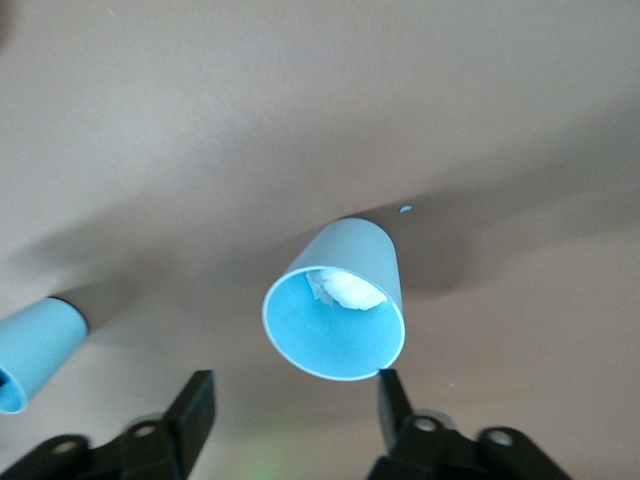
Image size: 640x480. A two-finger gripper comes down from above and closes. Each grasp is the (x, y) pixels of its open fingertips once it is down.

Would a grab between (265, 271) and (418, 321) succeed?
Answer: Yes

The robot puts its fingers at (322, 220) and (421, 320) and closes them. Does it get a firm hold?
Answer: Yes

